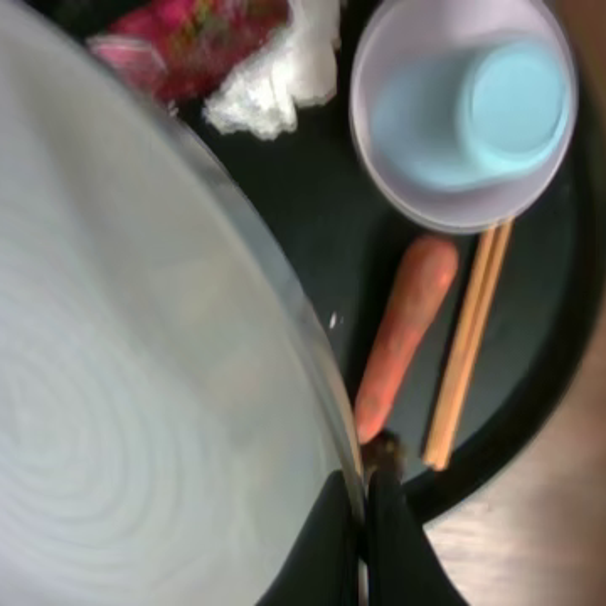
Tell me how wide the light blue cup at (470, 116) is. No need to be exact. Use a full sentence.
The width of the light blue cup at (470, 116) is 6 cm.

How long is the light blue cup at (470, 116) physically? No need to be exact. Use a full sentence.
At full length, the light blue cup at (470, 116) measures close to 9 cm.

